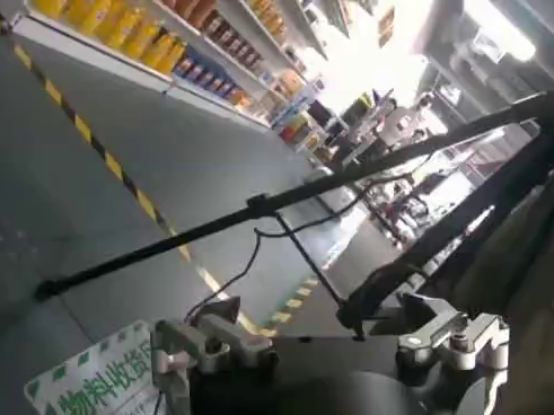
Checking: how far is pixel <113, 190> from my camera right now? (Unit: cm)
Roughly 127.0 cm from the viewpoint.

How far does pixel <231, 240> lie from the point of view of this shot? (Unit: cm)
I'd say 166.3 cm.

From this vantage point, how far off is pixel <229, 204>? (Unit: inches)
It's about 77.8 in away.

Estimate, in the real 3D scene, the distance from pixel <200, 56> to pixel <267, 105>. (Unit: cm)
~161.6 cm

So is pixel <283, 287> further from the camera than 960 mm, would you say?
Yes

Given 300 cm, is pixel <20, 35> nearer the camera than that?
Yes

